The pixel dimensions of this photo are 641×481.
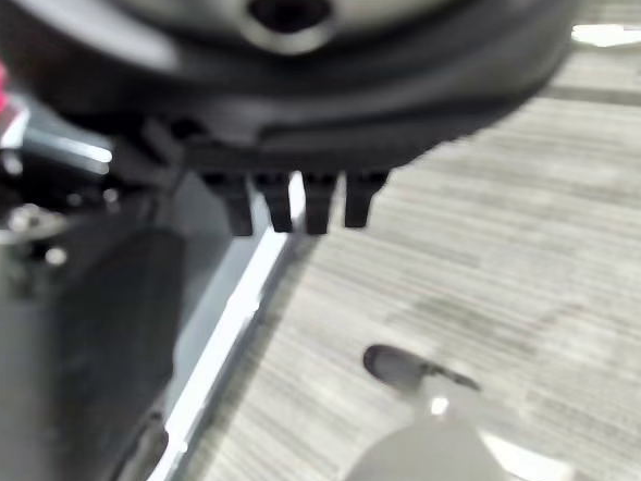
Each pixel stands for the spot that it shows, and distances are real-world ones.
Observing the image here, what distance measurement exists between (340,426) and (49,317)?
0.590m

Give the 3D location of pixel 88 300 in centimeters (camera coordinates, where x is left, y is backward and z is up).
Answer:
(7.9, -10.9, -2.1)

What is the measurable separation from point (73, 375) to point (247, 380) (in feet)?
2.025

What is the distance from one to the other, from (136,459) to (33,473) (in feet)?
0.171

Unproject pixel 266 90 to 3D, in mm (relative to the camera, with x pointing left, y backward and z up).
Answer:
(9, -54, 25)

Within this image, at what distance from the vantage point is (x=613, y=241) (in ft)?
1.831

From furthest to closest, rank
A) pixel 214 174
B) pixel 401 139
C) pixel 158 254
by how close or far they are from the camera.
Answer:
pixel 158 254 → pixel 214 174 → pixel 401 139

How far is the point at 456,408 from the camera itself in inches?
8.79

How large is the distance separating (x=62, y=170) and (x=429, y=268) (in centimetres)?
60.7

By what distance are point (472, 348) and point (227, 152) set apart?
0.602 m

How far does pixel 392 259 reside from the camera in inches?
25.89

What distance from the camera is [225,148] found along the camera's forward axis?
70 mm

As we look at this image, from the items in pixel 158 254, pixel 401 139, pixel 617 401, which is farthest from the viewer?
pixel 617 401

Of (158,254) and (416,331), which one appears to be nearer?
(158,254)

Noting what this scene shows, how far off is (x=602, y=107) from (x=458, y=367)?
1.814 feet

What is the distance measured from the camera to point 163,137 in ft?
0.221

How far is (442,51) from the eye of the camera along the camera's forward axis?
51mm

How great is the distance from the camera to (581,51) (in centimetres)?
66.7

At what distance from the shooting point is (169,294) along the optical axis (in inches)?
5.53

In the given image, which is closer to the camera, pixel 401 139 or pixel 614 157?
pixel 401 139

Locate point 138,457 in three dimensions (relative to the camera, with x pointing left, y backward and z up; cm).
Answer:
(9.0, -15.8, -10.8)

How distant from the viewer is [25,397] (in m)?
0.103
